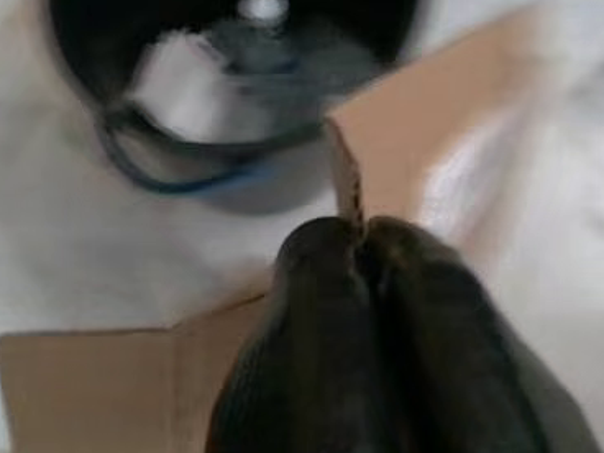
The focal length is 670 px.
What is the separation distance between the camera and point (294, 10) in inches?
26.00

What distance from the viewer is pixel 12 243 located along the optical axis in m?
0.750

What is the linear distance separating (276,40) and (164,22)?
11.6 centimetres

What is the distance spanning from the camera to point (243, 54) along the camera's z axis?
0.682 meters

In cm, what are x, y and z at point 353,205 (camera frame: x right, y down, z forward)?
(0.7, -0.3, 9.7)

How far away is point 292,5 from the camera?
65.7 cm

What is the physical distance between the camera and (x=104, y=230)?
2.465 feet

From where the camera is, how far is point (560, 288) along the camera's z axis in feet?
2.349

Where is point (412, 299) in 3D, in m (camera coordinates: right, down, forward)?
(0.011, 0.008, 0.071)

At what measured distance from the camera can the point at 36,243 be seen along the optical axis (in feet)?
2.460

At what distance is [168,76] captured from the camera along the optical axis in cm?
68.4

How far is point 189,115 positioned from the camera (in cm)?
70.0

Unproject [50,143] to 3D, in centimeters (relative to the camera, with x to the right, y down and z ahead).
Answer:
(-30.3, -10.0, 77.9)

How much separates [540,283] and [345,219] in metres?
0.673
